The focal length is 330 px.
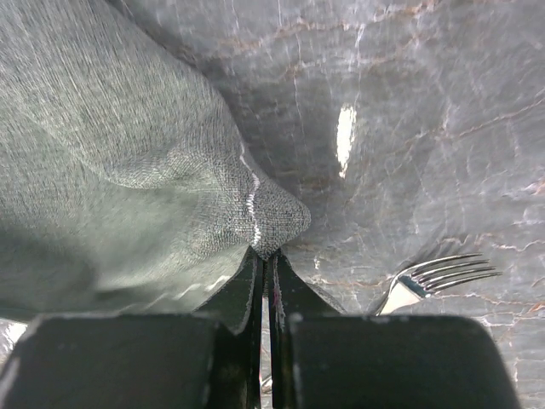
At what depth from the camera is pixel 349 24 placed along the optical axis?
158 millimetres

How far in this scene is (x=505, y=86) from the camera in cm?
16.2

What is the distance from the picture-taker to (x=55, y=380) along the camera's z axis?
0.030 metres

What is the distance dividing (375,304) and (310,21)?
174 mm

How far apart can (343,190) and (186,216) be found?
90 mm

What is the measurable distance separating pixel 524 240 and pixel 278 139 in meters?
0.155

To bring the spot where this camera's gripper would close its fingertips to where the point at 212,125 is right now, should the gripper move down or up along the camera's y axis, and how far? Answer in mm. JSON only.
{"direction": "up", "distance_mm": 59}

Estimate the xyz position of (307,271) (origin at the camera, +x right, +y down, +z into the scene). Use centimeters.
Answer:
(2.4, 4.3, 21.7)

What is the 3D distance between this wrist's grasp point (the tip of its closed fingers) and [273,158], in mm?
62

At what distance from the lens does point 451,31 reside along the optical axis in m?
0.155

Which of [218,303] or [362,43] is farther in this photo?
[362,43]

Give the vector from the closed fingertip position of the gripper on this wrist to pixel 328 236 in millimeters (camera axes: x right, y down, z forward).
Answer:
(37, -2, 56)

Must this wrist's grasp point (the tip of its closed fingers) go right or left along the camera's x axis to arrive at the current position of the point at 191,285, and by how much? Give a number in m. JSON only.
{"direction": "left", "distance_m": 0.047}

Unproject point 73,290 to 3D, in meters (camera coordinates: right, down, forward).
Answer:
(-0.131, 0.056, 0.218)

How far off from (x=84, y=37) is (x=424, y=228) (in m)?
0.204

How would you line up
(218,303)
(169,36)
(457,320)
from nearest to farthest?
(457,320)
(218,303)
(169,36)

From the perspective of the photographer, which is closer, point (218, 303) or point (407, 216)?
point (218, 303)

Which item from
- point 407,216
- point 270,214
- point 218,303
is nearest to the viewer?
point 218,303

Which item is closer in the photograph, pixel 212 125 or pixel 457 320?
pixel 457 320

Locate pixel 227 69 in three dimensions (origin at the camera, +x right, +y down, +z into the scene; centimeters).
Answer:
(-2.2, -7.1, 17.2)

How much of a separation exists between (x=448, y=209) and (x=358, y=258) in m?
0.060

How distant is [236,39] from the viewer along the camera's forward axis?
16.6 cm

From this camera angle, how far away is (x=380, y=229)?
0.200m

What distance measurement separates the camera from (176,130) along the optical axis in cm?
16.2

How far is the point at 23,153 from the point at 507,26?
0.861 ft

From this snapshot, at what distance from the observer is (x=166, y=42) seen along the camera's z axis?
0.558ft

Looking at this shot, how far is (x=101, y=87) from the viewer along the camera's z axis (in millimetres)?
158
